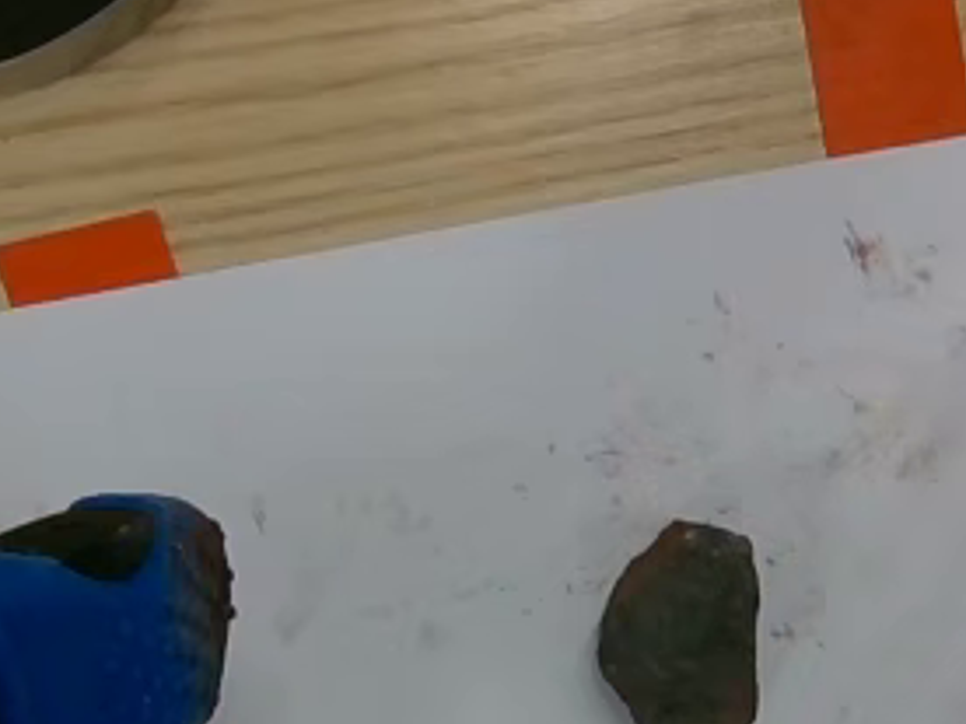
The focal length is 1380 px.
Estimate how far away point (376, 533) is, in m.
0.175
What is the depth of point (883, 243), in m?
0.179
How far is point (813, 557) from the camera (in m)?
0.183
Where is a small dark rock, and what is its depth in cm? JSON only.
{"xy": [677, 645], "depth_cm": 16.5}
